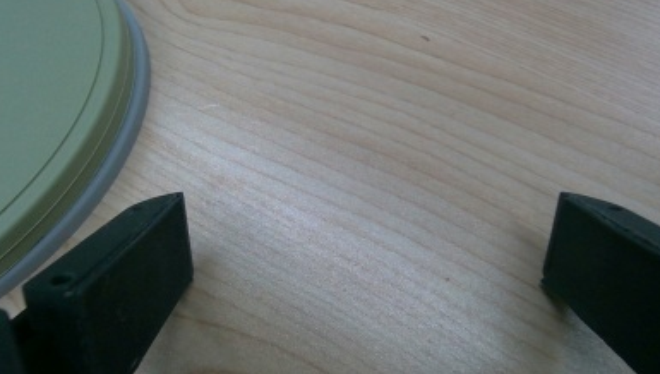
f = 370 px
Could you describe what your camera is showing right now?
I see a light wood-grain surface with a round, dull green object with a grey rim partly in view at the upper left. Two dark gripper fingers reach in from the lower left and lower right, with nothing between them.
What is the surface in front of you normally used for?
It looks like a tabletop, which is normally used for putting things on.
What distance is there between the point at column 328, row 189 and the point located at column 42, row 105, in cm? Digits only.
8.8
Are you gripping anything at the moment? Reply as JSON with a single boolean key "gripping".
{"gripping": false}
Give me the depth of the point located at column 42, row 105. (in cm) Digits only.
10.9
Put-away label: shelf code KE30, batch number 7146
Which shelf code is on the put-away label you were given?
KE30
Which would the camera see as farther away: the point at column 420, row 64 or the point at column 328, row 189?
point at column 420, row 64
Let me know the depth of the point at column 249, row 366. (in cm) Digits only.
8.8
